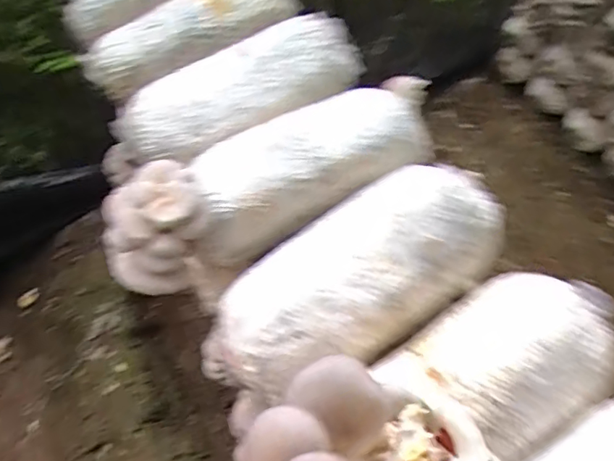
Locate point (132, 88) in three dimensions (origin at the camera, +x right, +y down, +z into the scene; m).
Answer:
(-0.270, -0.220, 0.827)

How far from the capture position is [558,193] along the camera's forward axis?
5.524ft

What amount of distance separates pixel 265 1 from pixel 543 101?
4.188ft

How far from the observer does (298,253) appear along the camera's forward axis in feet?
1.986

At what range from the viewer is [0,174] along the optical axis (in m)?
1.489

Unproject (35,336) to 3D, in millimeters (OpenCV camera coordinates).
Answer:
(-722, 282, 1424)

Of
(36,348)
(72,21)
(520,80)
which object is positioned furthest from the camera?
(520,80)

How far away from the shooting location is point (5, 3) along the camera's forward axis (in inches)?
50.87

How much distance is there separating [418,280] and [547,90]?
149.9 centimetres

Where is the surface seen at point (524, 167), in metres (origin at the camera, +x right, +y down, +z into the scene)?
(0.707, -0.204, 1.718)

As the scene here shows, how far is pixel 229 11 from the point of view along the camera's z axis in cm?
86.9

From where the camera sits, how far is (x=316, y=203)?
0.663m

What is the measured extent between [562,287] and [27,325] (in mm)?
1374

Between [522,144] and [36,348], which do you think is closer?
[36,348]

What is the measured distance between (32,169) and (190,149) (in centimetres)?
98.7

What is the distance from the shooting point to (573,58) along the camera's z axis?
5.274 ft

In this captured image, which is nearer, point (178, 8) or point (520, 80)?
point (178, 8)

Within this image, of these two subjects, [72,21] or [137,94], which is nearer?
[137,94]

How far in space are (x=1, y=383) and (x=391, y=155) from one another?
4.219 ft

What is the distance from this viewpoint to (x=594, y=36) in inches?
59.20

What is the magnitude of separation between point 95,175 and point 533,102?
4.812 ft

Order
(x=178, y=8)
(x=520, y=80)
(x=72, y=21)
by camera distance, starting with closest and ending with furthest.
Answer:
1. (x=178, y=8)
2. (x=72, y=21)
3. (x=520, y=80)

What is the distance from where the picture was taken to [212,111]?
74.0 centimetres
